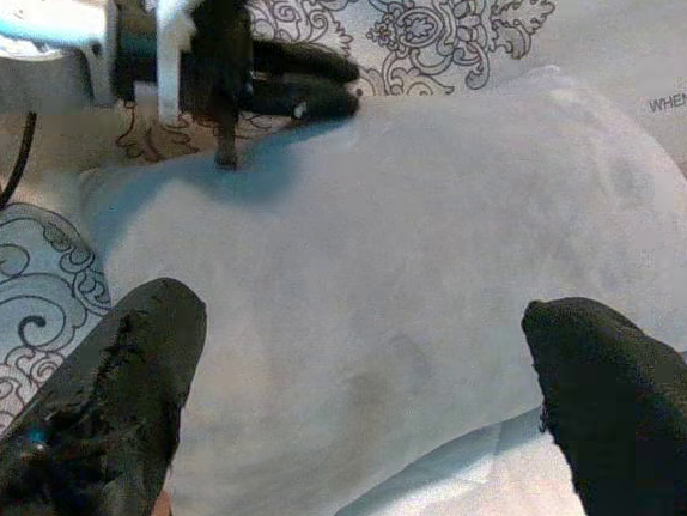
Q: Distance, pixel (x=16, y=272) to pixel (x=576, y=329) in cm? Leave out the unit.
A: 32.7
Q: depth of pixel (x=625, y=509)
Answer in cm. Leave out the unit.
A: 7.1
Q: How much larger is the depth of pixel (x=134, y=250) than that of pixel (x=242, y=389) in cm? Leave out the unit.
A: 3.9
Q: Length of the straight line joining pixel (x=669, y=12) and pixel (x=147, y=467) in cm? Leave out the unit.
A: 55.8
